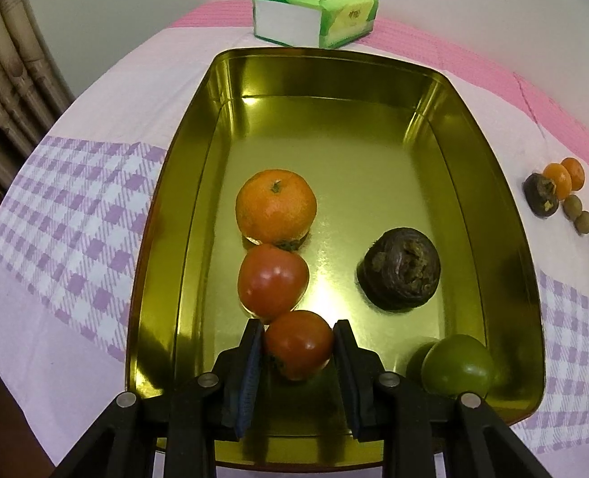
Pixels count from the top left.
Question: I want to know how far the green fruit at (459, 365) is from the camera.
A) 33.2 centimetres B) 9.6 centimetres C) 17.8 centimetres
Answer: B)

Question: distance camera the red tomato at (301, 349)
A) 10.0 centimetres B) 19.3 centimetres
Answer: A)

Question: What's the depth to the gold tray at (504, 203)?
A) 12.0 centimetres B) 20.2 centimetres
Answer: A)

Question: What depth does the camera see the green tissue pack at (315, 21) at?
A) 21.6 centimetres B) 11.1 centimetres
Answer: A)

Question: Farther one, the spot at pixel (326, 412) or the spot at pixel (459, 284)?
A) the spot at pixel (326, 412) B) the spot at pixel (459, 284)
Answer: B)

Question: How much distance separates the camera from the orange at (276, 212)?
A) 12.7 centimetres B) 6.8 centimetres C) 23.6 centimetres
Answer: A)

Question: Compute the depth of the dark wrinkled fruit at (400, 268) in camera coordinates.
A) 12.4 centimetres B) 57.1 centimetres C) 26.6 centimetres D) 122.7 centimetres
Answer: A)

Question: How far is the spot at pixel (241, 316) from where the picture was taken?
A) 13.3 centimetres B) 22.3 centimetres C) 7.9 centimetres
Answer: A)

